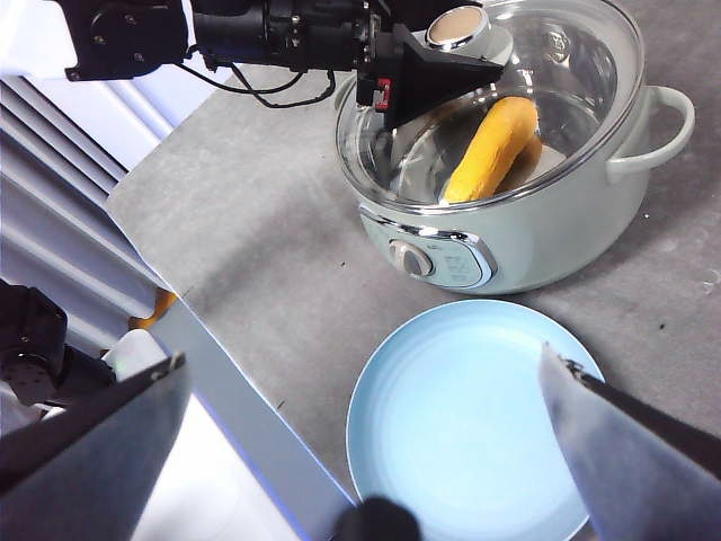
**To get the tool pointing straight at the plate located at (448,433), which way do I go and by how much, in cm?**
right by 6.3; down by 19.2

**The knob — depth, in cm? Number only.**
39.8

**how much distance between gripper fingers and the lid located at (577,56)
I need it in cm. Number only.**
38.7

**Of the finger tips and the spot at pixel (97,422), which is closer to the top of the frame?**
the finger tips

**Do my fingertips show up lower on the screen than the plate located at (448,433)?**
no

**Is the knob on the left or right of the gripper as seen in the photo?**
right

